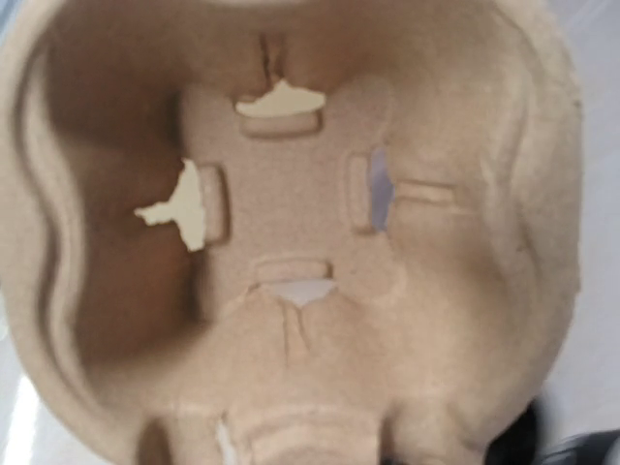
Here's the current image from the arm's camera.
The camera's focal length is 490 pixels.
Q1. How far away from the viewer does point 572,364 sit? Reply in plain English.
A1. It's 15.7 inches away.

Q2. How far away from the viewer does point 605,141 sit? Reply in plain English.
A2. It's 19.0 inches away.

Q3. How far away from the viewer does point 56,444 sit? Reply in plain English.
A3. It's 11.6 inches away.

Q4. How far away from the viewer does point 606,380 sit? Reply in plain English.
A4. It's 15.8 inches away.

